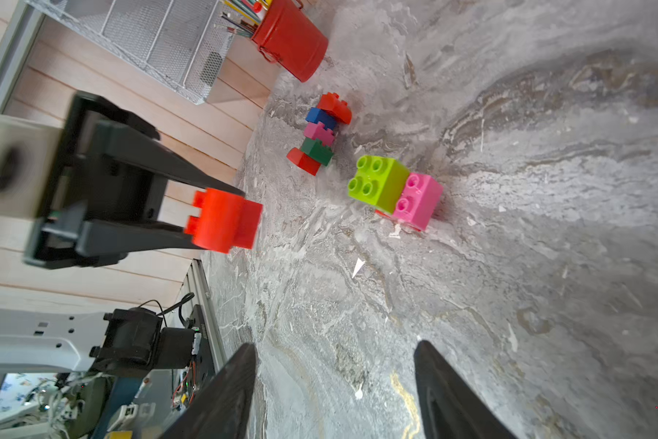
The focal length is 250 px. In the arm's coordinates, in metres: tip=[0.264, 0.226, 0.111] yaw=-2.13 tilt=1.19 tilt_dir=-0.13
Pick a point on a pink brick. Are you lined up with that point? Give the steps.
Pink brick: at (418, 202)
Going straight down, the gripper lands at: (451, 364)
Error right in the image ~ 0.017 m, after correcting for the viewing angle (in raw pixels, the point is left of the landing spot)
Error up in the image ~ 0.086 m
Image right, in the arm's axes = (cos(yaw), sin(yaw)) = (cos(-2.13), sin(-2.13)) = (-0.531, -0.848)
Image up, in the arm's axes = (-sin(yaw), cos(yaw)) = (0.848, -0.531)
Move = error right * image right + error up * image up = 0.017 * (-0.531, -0.848) + 0.086 * (0.848, -0.531) = (0.064, -0.060) m
Target = tip + move = (0.264, 0.226) + (0.064, -0.060) = (0.328, 0.166) m
Length of the move = sqrt(0.064**2 + (-0.060)**2) = 0.088 m
Lined up (within 0.02 m)? 0.088 >= 0.02, so no
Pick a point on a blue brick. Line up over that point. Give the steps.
Blue brick: at (318, 116)
Going straight down, the gripper lands at: (451, 364)
Error right in the image ~ -0.102 m
Error up in the image ~ 0.275 m
Image right, in the arm's axes = (cos(yaw), sin(yaw)) = (cos(-2.13), sin(-2.13)) = (-0.531, -0.848)
Image up, in the arm's axes = (-sin(yaw), cos(yaw)) = (0.848, -0.531)
Move = error right * image right + error up * image up = -0.102 * (-0.531, -0.848) + 0.275 * (0.848, -0.531) = (0.287, -0.060) m
Target = tip + move = (0.264, 0.226) + (0.287, -0.060) = (0.551, 0.166) m
Length of the move = sqrt(0.287**2 + (-0.060)**2) = 0.293 m
Already lined up (within 0.02 m)? 0.293 >= 0.02, so no
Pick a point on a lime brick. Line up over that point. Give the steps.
Lime brick: at (376, 186)
Going straight down, the gripper lands at: (451, 364)
Error right in the image ~ 0.001 m
Error up in the image ~ 0.095 m
Image right, in the arm's axes = (cos(yaw), sin(yaw)) = (cos(-2.13), sin(-2.13)) = (-0.531, -0.848)
Image up, in the arm's axes = (-sin(yaw), cos(yaw)) = (0.848, -0.531)
Move = error right * image right + error up * image up = 0.001 * (-0.531, -0.848) + 0.095 * (0.848, -0.531) = (0.080, -0.051) m
Target = tip + move = (0.264, 0.226) + (0.080, -0.051) = (0.344, 0.175) m
Length of the move = sqrt(0.080**2 + (-0.051)**2) = 0.095 m
Already lined up (within 0.02 m)? 0.095 >= 0.02, so no
